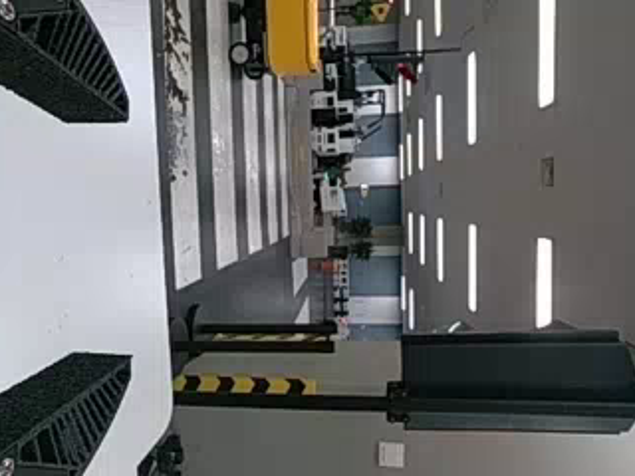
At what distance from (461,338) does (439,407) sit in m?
0.262

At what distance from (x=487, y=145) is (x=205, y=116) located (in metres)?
3.971

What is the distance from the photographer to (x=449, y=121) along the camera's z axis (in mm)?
7686

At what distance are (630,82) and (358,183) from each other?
28.803ft

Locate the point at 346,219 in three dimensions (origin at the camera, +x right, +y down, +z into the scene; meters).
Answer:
(0.737, -0.499, 11.450)

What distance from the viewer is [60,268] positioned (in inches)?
15.11

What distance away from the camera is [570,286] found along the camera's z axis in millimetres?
3492

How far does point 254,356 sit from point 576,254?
8.404 feet

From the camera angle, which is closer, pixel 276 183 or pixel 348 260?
pixel 276 183

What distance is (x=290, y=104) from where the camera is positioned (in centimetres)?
674.7

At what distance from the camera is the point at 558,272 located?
12.101ft

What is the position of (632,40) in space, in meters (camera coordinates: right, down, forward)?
(1.927, -1.216, 2.752)

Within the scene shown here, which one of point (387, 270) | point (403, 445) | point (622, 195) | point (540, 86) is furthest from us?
point (387, 270)

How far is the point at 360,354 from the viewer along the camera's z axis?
8.910 feet

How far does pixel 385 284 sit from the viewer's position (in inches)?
445.64

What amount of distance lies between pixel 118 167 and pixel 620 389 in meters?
1.608

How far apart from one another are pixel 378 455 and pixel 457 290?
536.5 cm

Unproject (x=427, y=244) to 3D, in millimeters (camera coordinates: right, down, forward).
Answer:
(2489, 157, 9999)

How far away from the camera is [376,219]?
11454 millimetres

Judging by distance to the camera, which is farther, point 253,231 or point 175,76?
point 253,231

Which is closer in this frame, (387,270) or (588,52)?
(588,52)

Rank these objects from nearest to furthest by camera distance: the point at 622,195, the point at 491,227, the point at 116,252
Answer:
the point at 116,252, the point at 622,195, the point at 491,227

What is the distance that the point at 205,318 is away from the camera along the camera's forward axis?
9.383 ft
